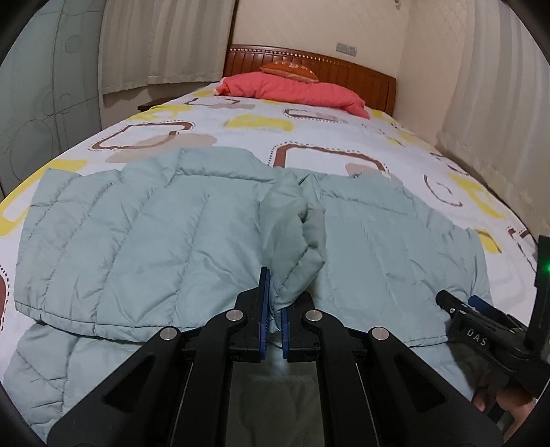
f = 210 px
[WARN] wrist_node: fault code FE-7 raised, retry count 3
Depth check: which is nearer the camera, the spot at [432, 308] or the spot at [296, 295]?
The closer one is the spot at [296, 295].
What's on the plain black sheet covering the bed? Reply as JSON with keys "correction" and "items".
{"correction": "the sheet isn't plain black, it's white with a yellow and brown pattern", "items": ["red bundled bedding", "orange cushion"]}
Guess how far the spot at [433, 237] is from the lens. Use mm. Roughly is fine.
Close to 219 millimetres.
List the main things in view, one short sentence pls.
I can see a black gripper, a hand, pale grey-green fabric, a bed with a patterned sheet, red bedding, an orange cushion, a wooden headboard and light curtains.
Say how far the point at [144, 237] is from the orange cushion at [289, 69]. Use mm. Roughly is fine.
Somewhere around 1303 millimetres.
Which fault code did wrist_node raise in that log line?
The fault code was FE-7.
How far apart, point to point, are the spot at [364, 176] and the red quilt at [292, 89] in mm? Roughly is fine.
Straight line: 984 millimetres.
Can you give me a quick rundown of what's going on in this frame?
A black gripper is over some pale grey-green fabric spread out beside a bed, with part of the fabric bunched up at the jaws. The bed has a patterned sheet and some bedding near the headboard. A person's hand is partly visible at the right edge.
